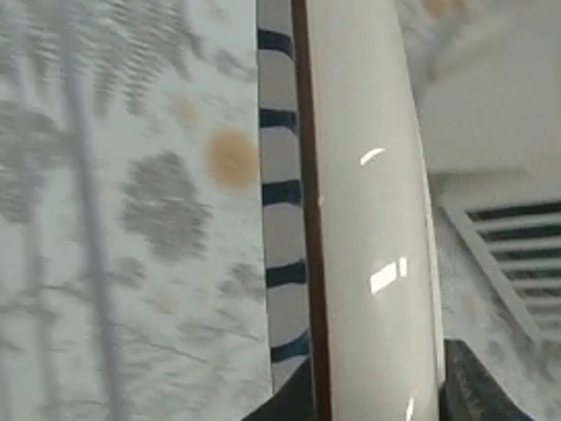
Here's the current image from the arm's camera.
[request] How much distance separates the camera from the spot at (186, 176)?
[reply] 479 mm
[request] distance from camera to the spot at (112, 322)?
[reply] 431 mm
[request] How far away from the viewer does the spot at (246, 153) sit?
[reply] 514 mm
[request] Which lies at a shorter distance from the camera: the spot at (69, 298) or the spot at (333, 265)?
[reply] the spot at (333, 265)
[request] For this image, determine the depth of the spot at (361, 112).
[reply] 91 mm
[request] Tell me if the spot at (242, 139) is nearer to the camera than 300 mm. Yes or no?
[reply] no
